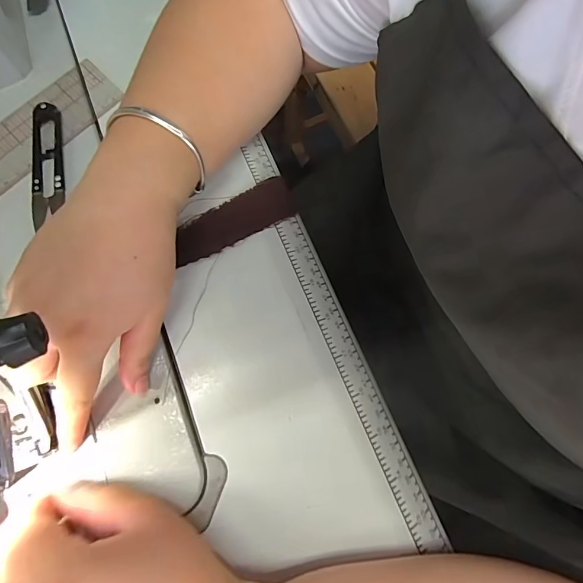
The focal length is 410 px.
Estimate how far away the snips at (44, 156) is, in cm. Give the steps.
Edge pixels: (41, 101), (40, 227)
Physical size: about 9.1 cm
Size in pixels = sqrt((41 - 40)^2 + (227 - 101)^2) = 126 px
Distance = focal length * physical size / size in pixels = 410 * 9.1 / 126 = 29.6 cm
